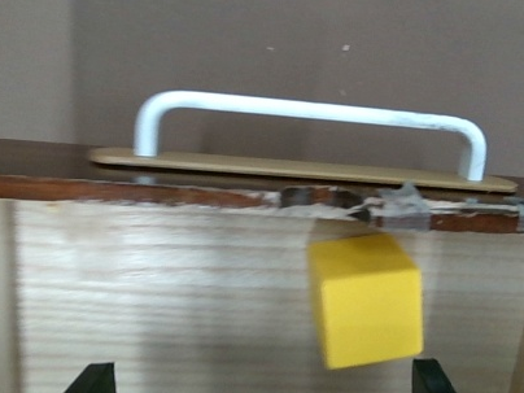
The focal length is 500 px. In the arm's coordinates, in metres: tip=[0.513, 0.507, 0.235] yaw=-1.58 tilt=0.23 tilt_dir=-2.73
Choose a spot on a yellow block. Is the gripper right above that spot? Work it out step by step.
Yellow block: at (366, 283)
Spot straight below the gripper: (256, 233)
Error right in the picture ≈ 0.049 m
Error up in the picture ≈ -0.006 m
Picture right, in the arm's axes = (cos(yaw), sin(yaw)) = (cos(-1.58), sin(-1.58)) = (-0.009, -1.000)
Picture up, in the arm's axes = (-sin(yaw), cos(yaw)) = (1.000, -0.009)
Move = error right × picture right + error up × picture up = 0.049 × (-0.009, -1.000) + (-0.006) × (1.000, -0.009) = (-0.006, -0.049) m
New position = tip + move = (0.513, 0.507) + (-0.006, -0.049) = (0.507, 0.458) m
Distance to move = √((-0.006)² + (-0.049)²) = 0.049 m
Lined up (within 0.02 m)? 0.049 ≥ 0.02, so no
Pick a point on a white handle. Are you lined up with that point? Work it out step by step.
White handle: at (147, 143)
Spot straight below the gripper: (256, 233)
Error right in the picture ≈ -0.047 m
Error up in the picture ≈ 0.058 m
Picture right, in the arm's axes = (cos(yaw), sin(yaw)) = (cos(-1.58), sin(-1.58)) = (-0.009, -1.000)
Picture up, in the arm's axes = (-sin(yaw), cos(yaw)) = (1.000, -0.009)
Move = error right × picture right + error up × picture up = -0.047 × (-0.009, -1.000) + 0.058 × (1.000, -0.009) = (0.058, 0.046) m
New position = tip + move = (0.513, 0.507) + (0.058, 0.046) = (0.571, 0.553) m
Distance to move = √(0.058² + 0.046²) = 0.074 m
Lined up (within 0.02 m)? 0.074 ≥ 0.02, so no
